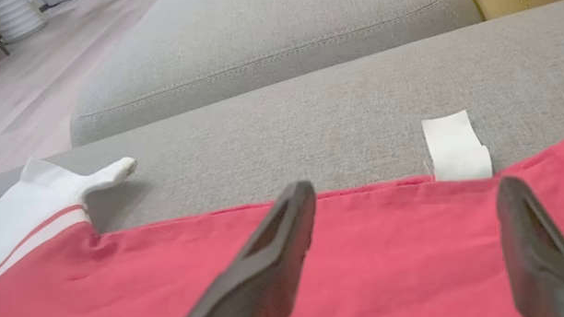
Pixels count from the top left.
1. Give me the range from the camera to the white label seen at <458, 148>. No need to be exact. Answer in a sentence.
The distance from the camera to the white label seen at <458, 148> comes out to 8 in.
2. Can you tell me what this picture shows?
A gripper with two dark fingers is held over a red piece of fabric with white parts, lying on a grey upholstered surface.
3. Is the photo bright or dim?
It is bright, with soft, even light.
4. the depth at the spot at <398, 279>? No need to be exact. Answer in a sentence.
The camera sees the spot at <398, 279> at a depth of 7 in.
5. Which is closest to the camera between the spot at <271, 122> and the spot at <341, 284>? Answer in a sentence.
Looking at the spot at <271, 122> and the spot at <341, 284>, what sits nearer the lens is the spot at <341, 284>.
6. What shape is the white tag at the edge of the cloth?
Roughly rectangular, with a bend
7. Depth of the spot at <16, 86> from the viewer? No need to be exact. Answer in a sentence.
The range from the camera to the spot at <16, 86> is 94 in.
